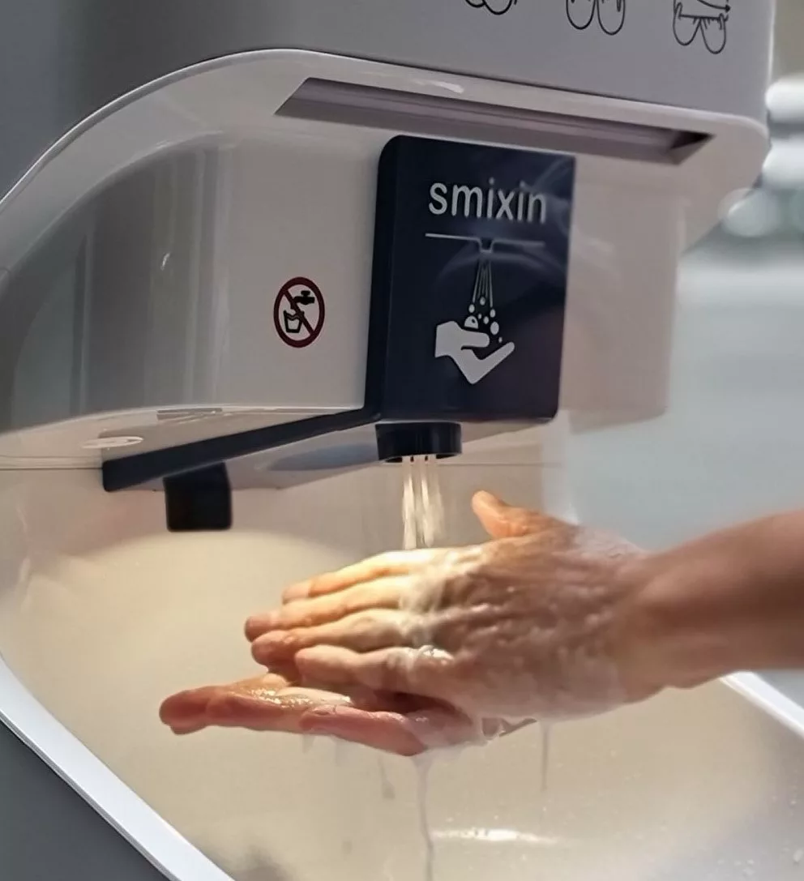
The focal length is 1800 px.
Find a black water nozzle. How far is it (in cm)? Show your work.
Location: (417, 441)
Endpoints: (377, 442), (460, 438)
Size in pixels = √((460 - 377)² + (442 - 438)²) = 83 px
True size ≈ 3.8 cm
Distance from the camera = focal length · true size / size in pixels = 1800 · 3.8 / 83 = 82.4 cm
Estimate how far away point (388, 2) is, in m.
0.68
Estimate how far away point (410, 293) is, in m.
0.74
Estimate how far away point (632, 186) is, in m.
0.79
